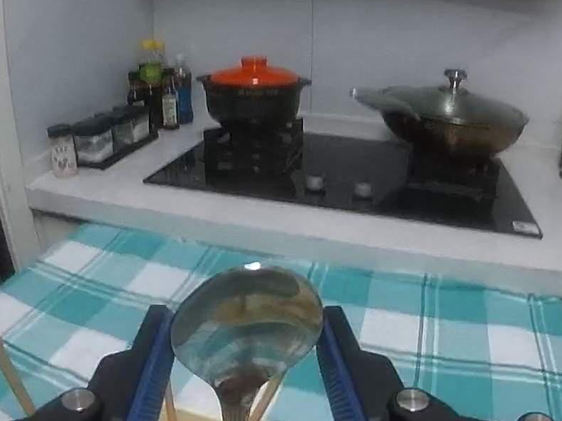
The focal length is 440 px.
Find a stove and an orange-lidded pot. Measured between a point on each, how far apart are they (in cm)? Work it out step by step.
Stove: at (342, 171), depth ≈ 87.3 cm
Orange-lidded pot: at (254, 93), depth ≈ 85.4 cm
Offset across the image ≈ 23.8 cm
Depth offset = 87.3 − 85.4 = 1.9 cm
Straight-line distance = √(offset across the image² + depth offset²) = √(23.8² + 1.9²) = 23.9 cm
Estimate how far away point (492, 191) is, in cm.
74.2
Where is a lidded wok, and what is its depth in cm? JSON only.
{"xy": [452, 114], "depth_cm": 69.2}
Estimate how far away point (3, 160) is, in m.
0.777
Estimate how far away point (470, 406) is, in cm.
39.8
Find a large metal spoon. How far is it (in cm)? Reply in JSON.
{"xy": [246, 327], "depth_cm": 10.3}
